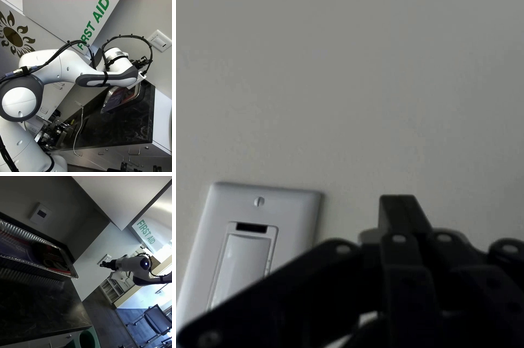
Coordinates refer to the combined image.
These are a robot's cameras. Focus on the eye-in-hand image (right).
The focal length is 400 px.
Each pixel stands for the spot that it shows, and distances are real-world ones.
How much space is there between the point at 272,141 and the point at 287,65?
0.07 meters

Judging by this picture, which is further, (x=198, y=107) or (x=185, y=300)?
(x=198, y=107)

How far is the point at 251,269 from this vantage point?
23.5cm

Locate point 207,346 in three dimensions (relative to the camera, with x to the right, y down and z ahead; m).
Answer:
(-0.030, 0.036, 0.081)

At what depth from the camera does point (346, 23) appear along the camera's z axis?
0.31 m

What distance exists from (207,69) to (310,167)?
0.12 metres

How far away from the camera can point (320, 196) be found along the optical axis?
25.5 cm

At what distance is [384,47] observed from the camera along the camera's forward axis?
29.9 cm

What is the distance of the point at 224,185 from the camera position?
0.863ft

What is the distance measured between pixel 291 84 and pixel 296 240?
0.12 metres

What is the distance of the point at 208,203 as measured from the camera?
0.26 metres

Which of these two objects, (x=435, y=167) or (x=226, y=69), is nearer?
(x=435, y=167)

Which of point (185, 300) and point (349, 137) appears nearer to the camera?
point (185, 300)

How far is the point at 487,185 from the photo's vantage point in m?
0.25

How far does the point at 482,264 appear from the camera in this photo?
4.53 inches

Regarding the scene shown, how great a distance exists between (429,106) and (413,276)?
0.626 ft

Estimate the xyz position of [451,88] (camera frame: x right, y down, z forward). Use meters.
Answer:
(0.068, -0.058, 0.279)
